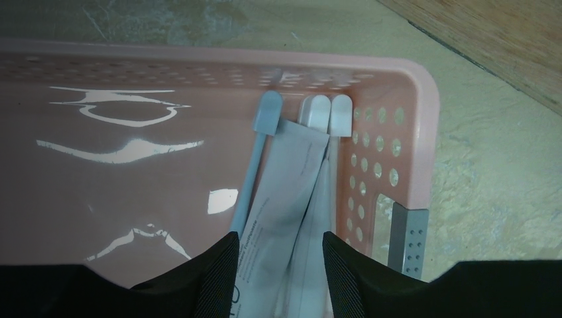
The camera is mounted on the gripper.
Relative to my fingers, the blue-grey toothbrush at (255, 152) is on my left.
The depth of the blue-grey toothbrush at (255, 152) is 8 in.
